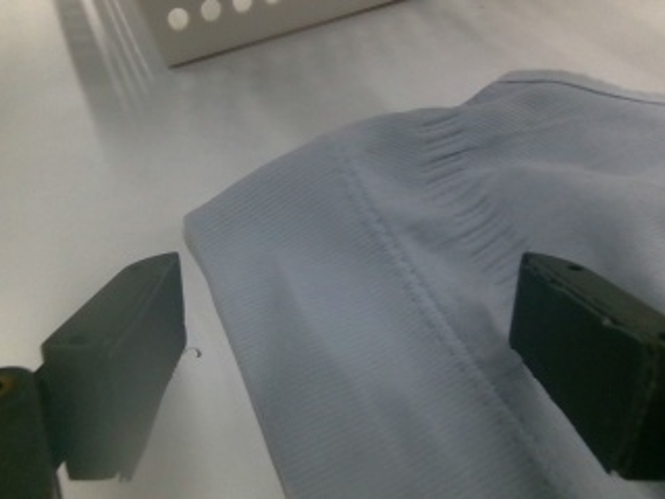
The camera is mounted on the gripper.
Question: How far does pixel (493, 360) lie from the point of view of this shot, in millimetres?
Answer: 102

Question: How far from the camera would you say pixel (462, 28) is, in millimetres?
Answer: 228

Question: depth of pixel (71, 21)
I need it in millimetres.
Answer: 248

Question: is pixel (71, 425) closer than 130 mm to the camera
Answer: yes

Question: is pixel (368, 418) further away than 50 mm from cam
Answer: yes

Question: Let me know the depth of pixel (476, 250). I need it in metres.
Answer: 0.128

